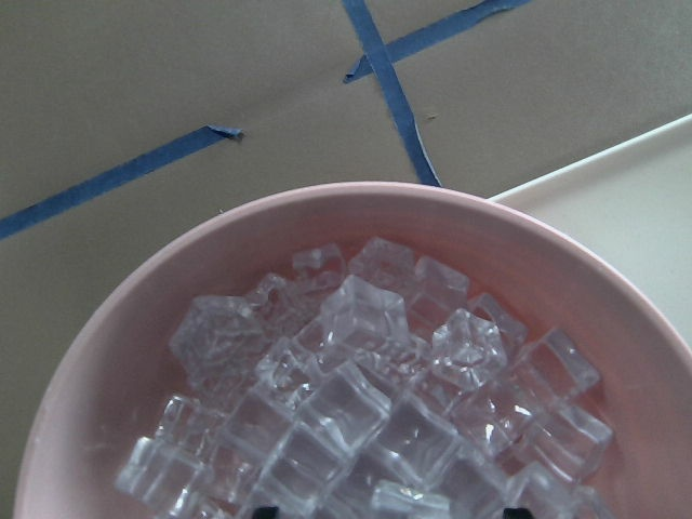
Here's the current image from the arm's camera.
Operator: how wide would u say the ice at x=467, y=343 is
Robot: 25mm.
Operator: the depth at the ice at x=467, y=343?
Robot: 173mm.
